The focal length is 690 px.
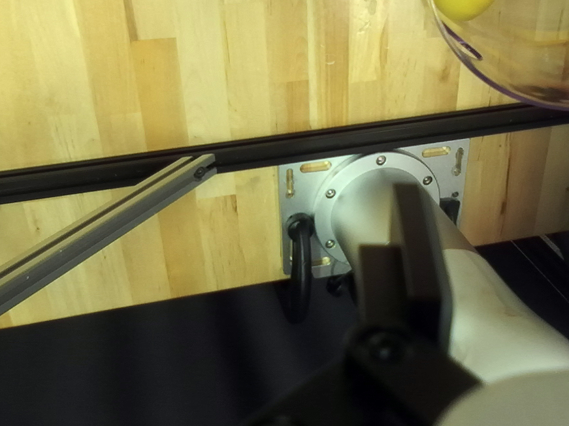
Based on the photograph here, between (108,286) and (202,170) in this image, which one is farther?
(108,286)

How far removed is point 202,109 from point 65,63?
0.363 ft

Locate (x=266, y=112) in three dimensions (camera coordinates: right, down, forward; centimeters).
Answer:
(-1.4, -8.6, 60.2)

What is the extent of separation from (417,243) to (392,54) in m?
0.51

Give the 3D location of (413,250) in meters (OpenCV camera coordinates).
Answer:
(0.022, 0.006, 0.117)

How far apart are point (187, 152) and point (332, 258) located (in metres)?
0.18

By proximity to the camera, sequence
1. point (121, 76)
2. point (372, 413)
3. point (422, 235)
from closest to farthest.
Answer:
point (372, 413)
point (422, 235)
point (121, 76)

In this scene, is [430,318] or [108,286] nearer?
[430,318]

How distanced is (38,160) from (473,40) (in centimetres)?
38.1

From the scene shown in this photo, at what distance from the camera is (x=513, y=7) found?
1.954 ft

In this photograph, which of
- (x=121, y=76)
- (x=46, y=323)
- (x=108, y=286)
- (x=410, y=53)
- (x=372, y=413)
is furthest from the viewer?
(x=46, y=323)

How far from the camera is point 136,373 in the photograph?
89.7 centimetres

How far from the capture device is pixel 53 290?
0.64 m

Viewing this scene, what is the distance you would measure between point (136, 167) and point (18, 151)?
0.09 meters

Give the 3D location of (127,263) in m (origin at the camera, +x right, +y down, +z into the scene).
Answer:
(-0.143, 0.046, 0.645)

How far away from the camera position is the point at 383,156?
61.6 centimetres

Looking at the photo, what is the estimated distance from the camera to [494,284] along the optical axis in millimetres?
451

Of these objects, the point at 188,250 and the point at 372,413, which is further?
the point at 188,250

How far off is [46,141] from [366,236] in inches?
10.57

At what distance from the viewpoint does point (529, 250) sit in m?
1.00

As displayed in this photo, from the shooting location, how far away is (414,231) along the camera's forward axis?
12.1 centimetres

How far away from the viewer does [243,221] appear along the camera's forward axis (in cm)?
65.1

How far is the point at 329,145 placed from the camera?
62.3cm
